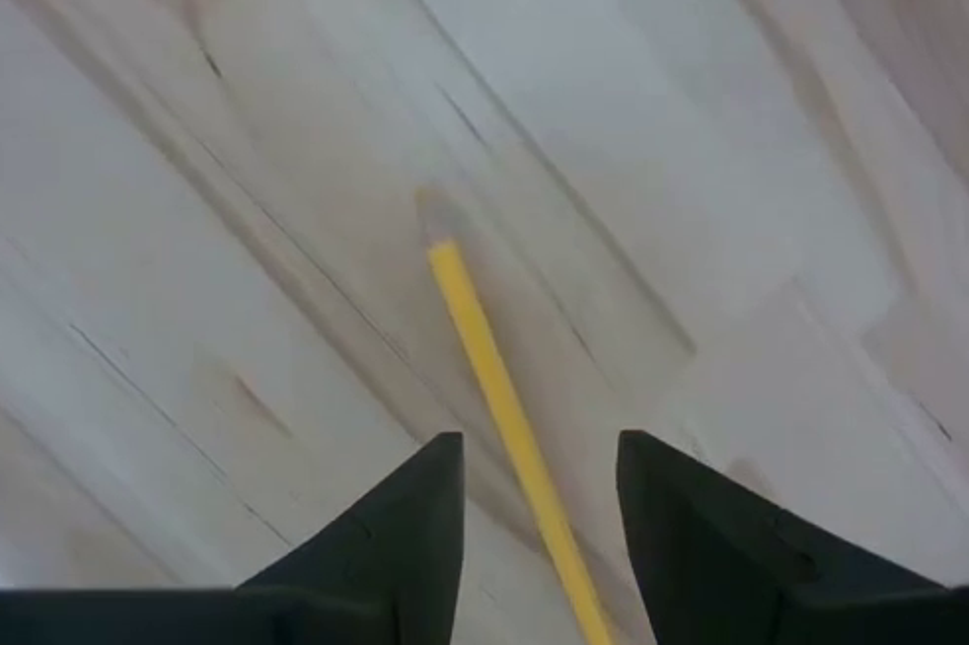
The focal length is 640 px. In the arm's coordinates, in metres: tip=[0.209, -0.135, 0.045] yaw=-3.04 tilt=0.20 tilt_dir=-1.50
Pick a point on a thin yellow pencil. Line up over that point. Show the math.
Thin yellow pencil: pixel (508, 423)
Going straight down, the gripper lands at: (516, 375)
Error right in the image ≈ -0.002 m
Error up in the image ≈ -0.012 m
Image right, in the arm's axes = (cos(yaw), sin(yaw)) = (cos(-3.04), sin(-3.04)) = (-0.995, -0.101)
Image up, in the arm's axes = (-sin(yaw), cos(yaw)) = (0.101, -0.995)
Move = error right * image right + error up * image up = -0.002 * (-0.995, -0.101) + (-0.012) * (0.101, -0.995) = (0.001, 0.012) m
Goal = tip + move = (0.209, -0.135) + (0.001, 0.012) = (0.210, -0.123) m
Distance to move = sqrt(0.001^2 + 0.012^2) = 0.012 m
Lined up before the move (within 0.02 m)? 0.012 < 0.02, so yes
